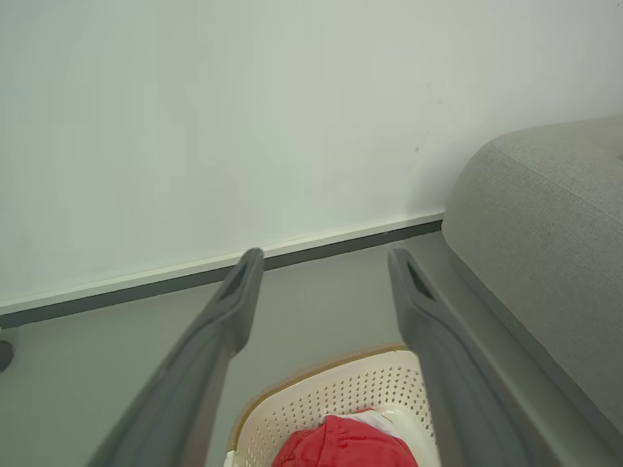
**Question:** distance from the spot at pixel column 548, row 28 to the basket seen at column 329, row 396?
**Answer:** about 78.0 centimetres

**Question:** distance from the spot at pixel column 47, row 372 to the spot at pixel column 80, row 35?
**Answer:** about 56.2 centimetres

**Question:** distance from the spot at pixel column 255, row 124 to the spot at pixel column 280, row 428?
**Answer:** about 47.1 centimetres

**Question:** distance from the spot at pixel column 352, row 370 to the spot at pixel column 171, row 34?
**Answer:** about 52.9 centimetres

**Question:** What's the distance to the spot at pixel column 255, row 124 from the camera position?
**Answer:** about 54.7 centimetres

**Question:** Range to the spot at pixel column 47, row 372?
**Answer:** about 56.0 centimetres

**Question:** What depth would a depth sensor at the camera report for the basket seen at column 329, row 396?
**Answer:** about 43.9 centimetres

